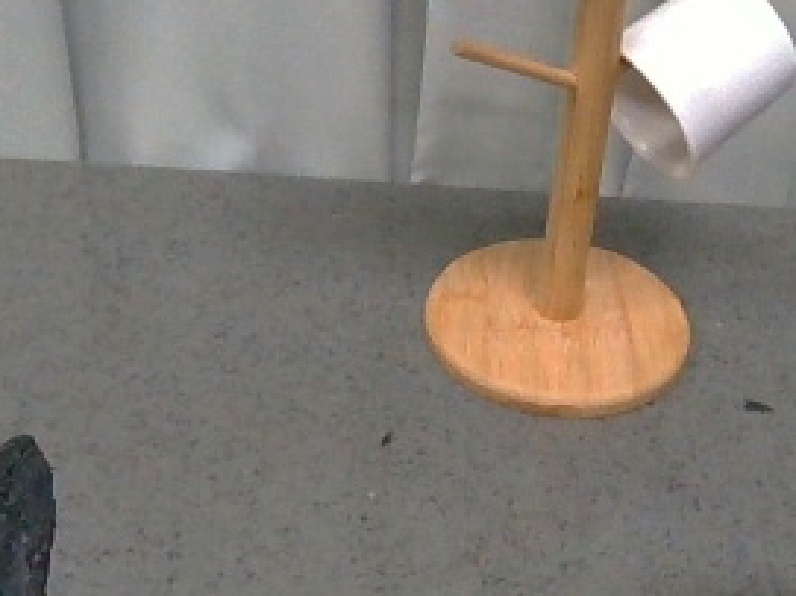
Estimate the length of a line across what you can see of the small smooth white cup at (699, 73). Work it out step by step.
Real size ≈ 6.1 cm
Opposite edges: (648, 15), (741, 121)
Apparent size = √((741 - 648)² + (121 - 15)²) = 141 px
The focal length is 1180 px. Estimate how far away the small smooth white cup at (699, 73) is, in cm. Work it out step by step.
Distance from the camera = focal length · real size / apparent size = 1180 · 6.1 / 141 = 51.0 cm
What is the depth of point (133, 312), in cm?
57.8
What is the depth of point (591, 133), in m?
0.511
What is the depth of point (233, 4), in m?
0.644
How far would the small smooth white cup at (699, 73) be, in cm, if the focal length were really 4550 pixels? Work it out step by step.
Distance from the camera = focal length · real size / apparent size = 4550 · 6.1 / 141 = 196.8 cm
